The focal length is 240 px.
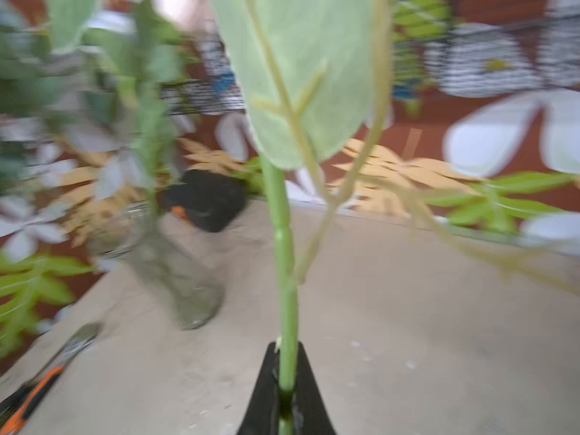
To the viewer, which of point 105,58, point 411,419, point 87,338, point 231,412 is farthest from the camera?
point 87,338

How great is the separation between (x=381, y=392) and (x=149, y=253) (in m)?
0.351

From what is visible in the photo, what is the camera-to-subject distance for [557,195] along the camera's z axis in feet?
1.179

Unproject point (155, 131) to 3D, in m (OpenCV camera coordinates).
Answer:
(-0.170, -0.102, 0.303)

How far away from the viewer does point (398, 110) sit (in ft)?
1.260

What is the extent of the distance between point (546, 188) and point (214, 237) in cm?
60.8

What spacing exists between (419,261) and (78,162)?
77.8cm

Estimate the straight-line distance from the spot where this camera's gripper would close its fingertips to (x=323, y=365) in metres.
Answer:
0.295

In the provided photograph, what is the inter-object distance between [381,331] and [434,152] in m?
0.275

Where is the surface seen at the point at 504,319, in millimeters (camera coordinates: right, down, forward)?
(283, 126, 330)

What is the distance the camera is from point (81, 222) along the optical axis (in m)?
0.604

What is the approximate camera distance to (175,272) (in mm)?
375

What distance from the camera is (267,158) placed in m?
0.070

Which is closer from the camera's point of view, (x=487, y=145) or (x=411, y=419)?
(x=411, y=419)

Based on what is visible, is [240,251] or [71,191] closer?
[240,251]

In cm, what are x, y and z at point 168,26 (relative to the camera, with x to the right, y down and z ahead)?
(-13.4, -19.5, 26.3)

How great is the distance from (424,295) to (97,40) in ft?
1.676

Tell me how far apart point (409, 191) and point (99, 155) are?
740 mm

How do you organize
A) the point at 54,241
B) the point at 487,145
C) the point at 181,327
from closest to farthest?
the point at 487,145, the point at 181,327, the point at 54,241

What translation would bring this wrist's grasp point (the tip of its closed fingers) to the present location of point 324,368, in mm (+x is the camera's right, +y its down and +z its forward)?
(51, 147, 250)

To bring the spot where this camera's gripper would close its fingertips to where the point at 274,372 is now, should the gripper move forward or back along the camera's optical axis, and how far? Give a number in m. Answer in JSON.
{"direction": "back", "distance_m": 0.019}

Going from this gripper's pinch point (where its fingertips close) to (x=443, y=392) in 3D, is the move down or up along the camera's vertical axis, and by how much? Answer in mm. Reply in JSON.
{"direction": "down", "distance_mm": 144}

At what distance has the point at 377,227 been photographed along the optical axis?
0.491m

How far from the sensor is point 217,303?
1.457 feet

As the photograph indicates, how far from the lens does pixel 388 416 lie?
29.3 cm

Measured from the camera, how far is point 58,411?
0.399m

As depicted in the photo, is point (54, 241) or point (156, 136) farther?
point (54, 241)
